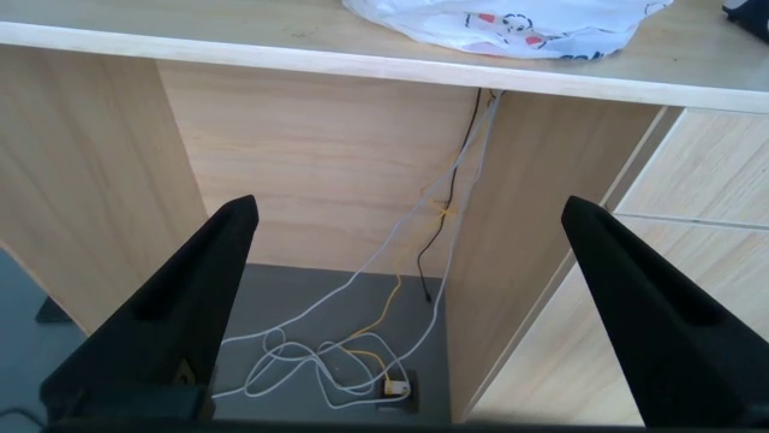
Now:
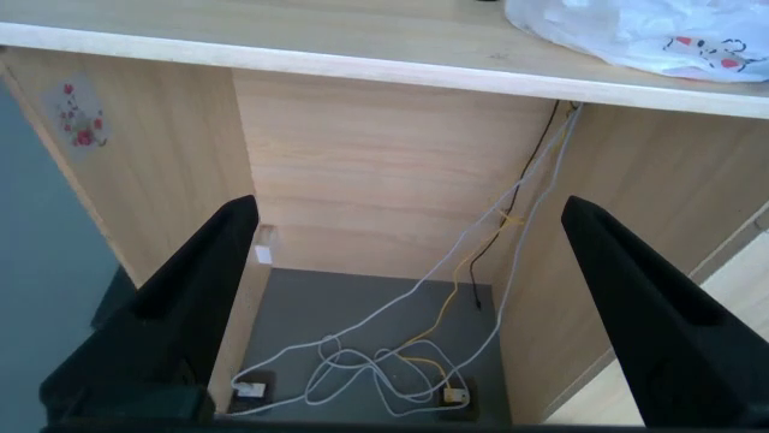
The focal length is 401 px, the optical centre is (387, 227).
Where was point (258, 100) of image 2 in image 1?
[185, 91]
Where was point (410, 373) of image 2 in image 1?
[352, 365]
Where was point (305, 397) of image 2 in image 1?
[245, 389]
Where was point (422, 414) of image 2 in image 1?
[361, 406]
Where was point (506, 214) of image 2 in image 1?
[444, 206]
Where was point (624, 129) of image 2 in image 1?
[527, 115]
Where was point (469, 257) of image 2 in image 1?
[416, 251]
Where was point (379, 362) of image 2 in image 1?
[321, 355]
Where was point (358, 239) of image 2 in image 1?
[304, 232]
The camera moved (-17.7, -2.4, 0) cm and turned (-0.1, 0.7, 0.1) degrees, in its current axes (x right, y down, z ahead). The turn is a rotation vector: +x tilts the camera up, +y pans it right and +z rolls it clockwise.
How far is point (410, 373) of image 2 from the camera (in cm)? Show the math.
Match in image 1: (352, 365)
Lens distortion: small
Corrected for the turn = (352, 365) rotated by (0.1, -0.7, -0.1) degrees = (347, 364)
Disparity in x = 347 - 410 = -63 px
Pixels from centre = 347 - 387 = -40 px
Depth = (focal length · move right - pixels from centre · move ahead) / disparity = (401 · (-17.7) - (-40) · 0) / (-63) = (-7097.7 - 0) / (-63) = -7097.7 / (-63) = 112.7 cm
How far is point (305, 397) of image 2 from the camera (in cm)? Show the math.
Match in image 1: (245, 389)
Lens distortion: small
Corrected for the turn = (245, 389) rotated by (0.1, -0.7, -0.1) degrees = (240, 389)
Disparity in x = 240 - 305 = -65 px
Pixels from centre = 240 - 387 = -147 px
Depth = (focal length · move right - pixels from centre · move ahead) / disparity = (401 · (-17.7) - (-147) · 0) / (-65) = (-7097.7 - 0) / (-65) = -7097.7 / (-65) = 109.2 cm
